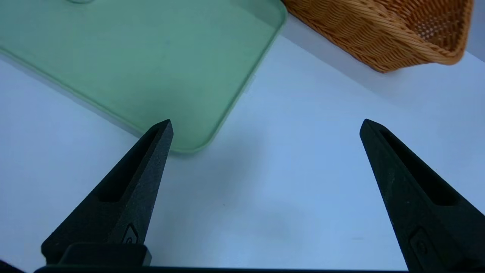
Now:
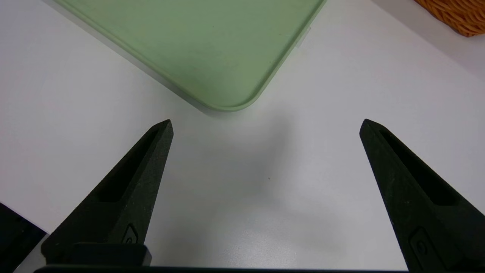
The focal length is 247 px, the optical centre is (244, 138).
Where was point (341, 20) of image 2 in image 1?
[281, 67]
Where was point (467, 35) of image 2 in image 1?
[382, 72]
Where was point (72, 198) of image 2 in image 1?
hidden
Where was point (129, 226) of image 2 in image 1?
on the gripper
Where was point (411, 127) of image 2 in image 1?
[344, 150]
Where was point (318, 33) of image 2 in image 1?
[262, 80]
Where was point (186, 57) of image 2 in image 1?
[151, 109]
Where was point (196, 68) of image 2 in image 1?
[160, 118]
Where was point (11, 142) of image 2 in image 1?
out of view
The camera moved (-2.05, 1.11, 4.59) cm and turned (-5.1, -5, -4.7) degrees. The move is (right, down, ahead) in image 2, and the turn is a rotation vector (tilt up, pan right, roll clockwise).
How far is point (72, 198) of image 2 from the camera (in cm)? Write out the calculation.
Match in image 1: hidden, so can't triangulate
Depth by eye: about 18.1 cm
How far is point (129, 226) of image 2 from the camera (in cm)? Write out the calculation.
Match in image 1: it moves with the camera, so can't triangulate
Depth by eye: about 7.3 cm
